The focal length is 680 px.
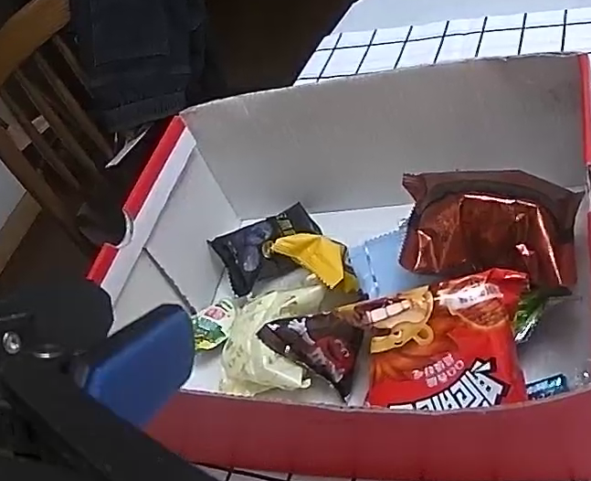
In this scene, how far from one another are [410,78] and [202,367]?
226 mm

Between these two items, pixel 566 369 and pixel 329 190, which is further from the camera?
pixel 329 190

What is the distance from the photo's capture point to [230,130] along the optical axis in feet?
1.506

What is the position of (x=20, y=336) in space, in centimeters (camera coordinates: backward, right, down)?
(-15.7, -6.8, 2.5)

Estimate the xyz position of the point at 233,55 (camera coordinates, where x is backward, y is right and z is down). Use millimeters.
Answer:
(-2318, -227, -636)

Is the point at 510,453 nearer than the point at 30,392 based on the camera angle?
No

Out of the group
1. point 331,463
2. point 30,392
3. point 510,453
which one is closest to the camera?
point 30,392

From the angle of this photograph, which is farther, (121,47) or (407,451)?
(121,47)

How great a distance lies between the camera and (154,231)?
42.8cm

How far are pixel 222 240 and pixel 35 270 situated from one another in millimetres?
1607

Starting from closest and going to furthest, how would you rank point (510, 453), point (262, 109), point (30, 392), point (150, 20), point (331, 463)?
1. point (30, 392)
2. point (510, 453)
3. point (331, 463)
4. point (262, 109)
5. point (150, 20)

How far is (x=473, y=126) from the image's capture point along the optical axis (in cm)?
39.9

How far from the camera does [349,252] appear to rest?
39.2cm

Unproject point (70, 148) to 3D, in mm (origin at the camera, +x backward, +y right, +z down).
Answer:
(-1230, -427, -161)

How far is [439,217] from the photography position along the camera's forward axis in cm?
32.5

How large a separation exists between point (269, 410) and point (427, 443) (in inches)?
2.68

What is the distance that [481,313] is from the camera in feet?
1.008

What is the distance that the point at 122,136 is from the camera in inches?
51.19

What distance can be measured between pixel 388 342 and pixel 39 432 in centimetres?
24.9

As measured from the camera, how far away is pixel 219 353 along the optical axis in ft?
1.446

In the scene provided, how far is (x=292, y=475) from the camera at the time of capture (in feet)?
1.190

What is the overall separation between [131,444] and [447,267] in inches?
10.65

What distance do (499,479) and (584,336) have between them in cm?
9.2
